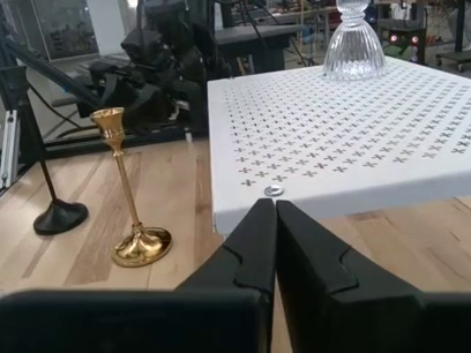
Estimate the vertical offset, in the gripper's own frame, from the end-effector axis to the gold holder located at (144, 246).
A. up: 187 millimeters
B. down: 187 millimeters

B.

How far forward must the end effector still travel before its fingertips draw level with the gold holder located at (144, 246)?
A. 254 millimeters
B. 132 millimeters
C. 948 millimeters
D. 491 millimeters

A.

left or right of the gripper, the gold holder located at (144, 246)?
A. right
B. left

B.

